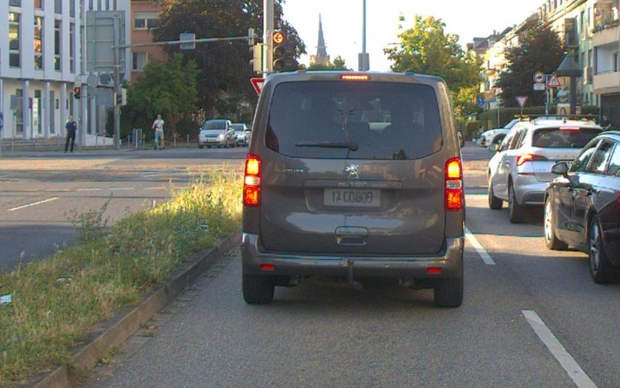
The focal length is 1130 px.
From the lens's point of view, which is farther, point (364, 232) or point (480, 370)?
point (364, 232)

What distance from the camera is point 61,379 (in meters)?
6.47

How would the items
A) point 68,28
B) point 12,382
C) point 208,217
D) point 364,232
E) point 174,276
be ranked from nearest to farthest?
point 12,382 → point 364,232 → point 174,276 → point 208,217 → point 68,28

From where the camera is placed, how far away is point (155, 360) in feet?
24.3

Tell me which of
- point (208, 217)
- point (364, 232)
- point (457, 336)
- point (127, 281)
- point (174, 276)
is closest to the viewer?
point (457, 336)

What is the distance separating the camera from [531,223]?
1715cm

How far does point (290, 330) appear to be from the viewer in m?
8.40

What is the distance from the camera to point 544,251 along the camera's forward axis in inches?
528

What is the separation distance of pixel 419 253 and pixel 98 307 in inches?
97.4

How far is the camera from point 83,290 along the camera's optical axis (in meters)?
8.90

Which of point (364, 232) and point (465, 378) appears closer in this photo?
point (465, 378)

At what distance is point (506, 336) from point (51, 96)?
224 feet

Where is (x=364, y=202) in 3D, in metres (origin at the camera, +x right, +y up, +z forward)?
(0.43, -0.06, 8.89)

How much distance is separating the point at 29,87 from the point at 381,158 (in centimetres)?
6522

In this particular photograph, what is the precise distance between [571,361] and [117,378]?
289cm

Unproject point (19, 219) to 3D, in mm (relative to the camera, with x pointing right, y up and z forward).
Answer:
(-4545, -368, 18183)

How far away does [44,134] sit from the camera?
249 feet

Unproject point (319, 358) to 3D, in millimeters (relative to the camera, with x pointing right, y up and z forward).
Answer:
(67, -1005, 7331)

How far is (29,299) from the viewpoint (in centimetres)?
852

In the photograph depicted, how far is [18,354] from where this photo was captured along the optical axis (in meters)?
6.38

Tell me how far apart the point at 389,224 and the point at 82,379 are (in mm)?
2973

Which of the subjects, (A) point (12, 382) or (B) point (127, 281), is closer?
(A) point (12, 382)

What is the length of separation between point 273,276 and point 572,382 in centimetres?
318
